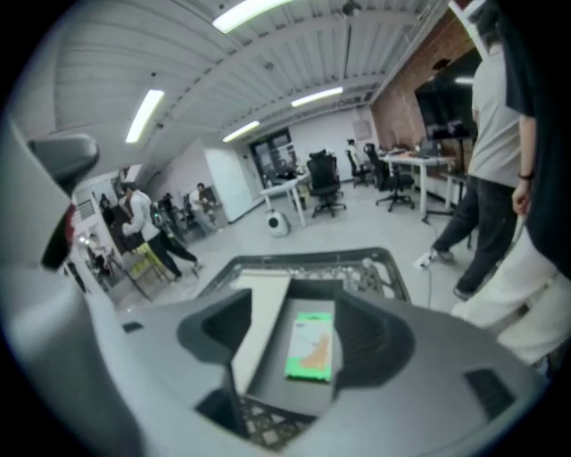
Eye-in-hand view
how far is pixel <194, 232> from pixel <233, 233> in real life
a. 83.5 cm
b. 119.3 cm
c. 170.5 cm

c

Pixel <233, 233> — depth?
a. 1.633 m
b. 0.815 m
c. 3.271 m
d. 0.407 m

c

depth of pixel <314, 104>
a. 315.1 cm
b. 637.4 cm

a

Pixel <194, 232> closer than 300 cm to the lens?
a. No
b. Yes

a

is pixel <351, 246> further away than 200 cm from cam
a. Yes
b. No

b

